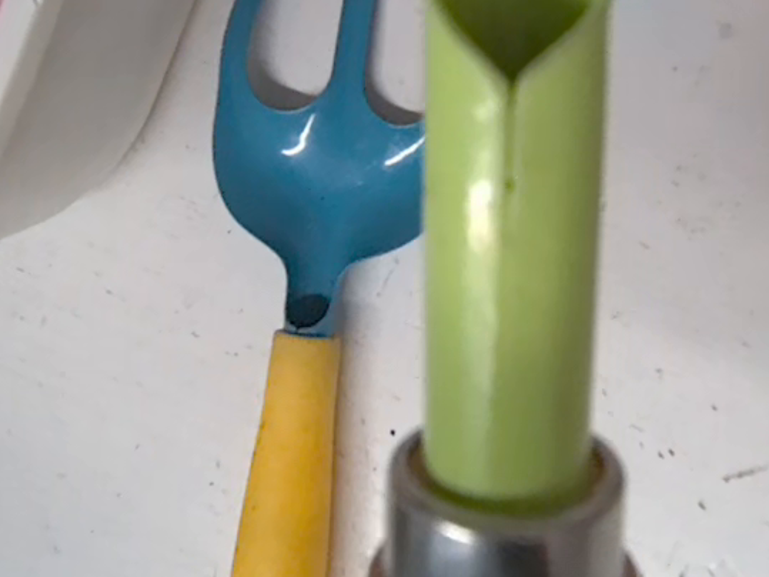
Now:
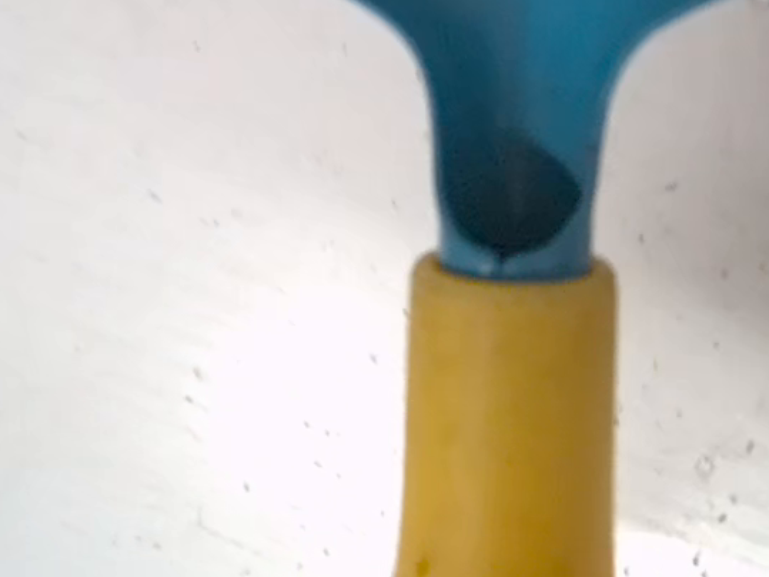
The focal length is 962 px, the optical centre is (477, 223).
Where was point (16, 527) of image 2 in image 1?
out of view
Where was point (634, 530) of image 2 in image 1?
out of view
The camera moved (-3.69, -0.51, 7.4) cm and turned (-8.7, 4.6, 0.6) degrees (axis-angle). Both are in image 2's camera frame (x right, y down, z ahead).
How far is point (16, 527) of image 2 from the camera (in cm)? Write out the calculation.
In image 1: out of view, so can't triangulate
Depth by eye ~ 20.3 cm
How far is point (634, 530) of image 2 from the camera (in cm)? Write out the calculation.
In image 1: out of view, so can't triangulate
Depth by eye ~ 17.4 cm
